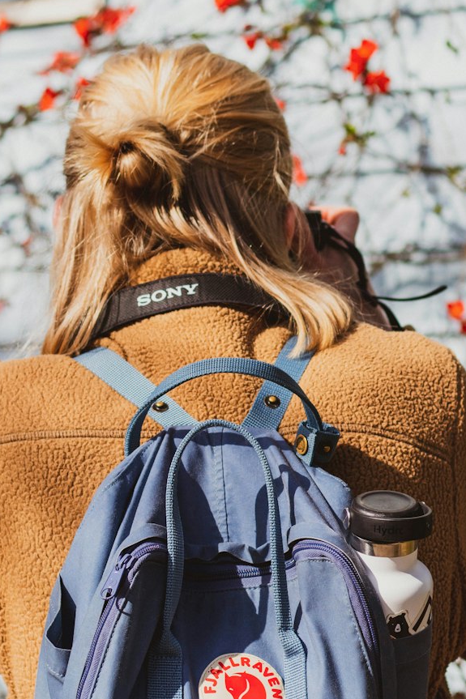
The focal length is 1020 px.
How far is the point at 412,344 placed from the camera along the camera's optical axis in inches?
51.5

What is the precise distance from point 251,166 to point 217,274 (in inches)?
6.8

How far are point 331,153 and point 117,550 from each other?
2257mm

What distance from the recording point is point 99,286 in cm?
136

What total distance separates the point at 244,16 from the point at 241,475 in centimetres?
239

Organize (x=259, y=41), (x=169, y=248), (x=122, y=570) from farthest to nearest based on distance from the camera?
(x=259, y=41) > (x=169, y=248) > (x=122, y=570)

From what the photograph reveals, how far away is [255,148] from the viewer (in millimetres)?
1417

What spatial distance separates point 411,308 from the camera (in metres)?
3.13

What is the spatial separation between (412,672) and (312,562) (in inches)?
6.9

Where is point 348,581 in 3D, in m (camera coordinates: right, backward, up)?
(0.12, -1.09, -0.25)

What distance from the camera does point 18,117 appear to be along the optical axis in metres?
3.46

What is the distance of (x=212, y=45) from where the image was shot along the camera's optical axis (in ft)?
10.9

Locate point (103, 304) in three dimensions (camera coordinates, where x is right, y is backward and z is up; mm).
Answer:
(-169, -1351, 60)

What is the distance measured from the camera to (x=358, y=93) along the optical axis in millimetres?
3127

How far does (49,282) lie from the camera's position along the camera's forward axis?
1479 millimetres

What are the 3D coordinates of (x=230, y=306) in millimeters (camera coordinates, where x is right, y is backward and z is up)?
(-3, -1334, 56)

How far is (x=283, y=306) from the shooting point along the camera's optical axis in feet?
4.41

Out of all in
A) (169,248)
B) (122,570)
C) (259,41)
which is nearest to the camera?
(122,570)

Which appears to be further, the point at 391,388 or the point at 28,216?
the point at 28,216

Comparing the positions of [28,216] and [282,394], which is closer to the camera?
[282,394]

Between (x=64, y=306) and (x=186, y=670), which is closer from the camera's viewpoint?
(x=186, y=670)

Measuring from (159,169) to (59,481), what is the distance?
429 millimetres

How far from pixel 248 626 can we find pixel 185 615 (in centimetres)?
7
